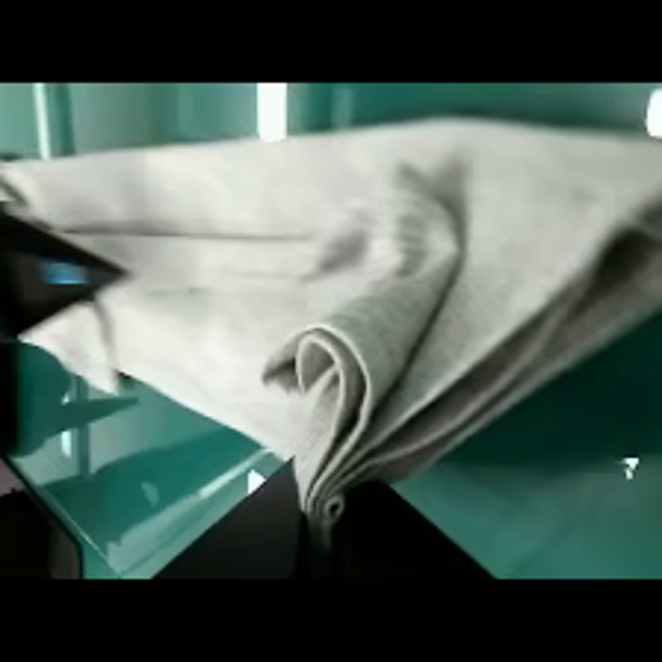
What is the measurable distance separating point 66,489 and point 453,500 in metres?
0.485

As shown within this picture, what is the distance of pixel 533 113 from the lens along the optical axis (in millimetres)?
218

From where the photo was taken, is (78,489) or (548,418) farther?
(78,489)

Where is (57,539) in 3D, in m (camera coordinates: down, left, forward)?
(0.185, 0.247, 0.730)

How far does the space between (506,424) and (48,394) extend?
0.501 meters

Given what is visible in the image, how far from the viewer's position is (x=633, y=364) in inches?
8.42

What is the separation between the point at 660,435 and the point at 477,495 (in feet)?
0.251

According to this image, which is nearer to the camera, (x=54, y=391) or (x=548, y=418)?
(x=548, y=418)

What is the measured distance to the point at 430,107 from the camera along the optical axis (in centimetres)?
24.4

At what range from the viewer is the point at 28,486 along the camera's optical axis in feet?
2.525

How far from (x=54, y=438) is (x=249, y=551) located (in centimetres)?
59.3

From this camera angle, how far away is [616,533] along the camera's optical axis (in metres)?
0.231

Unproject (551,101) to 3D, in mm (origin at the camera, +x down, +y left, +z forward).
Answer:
(-83, -83, 213)

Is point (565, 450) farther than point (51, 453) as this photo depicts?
No

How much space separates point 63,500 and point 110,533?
11.3cm

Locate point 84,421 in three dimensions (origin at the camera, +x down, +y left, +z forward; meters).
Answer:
(0.046, 0.177, 0.590)

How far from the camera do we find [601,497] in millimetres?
232

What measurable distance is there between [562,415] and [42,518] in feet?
2.165

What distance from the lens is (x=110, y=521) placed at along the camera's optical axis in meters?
0.588

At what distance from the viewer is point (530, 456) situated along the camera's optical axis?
249 millimetres

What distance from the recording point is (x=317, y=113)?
0.926 feet
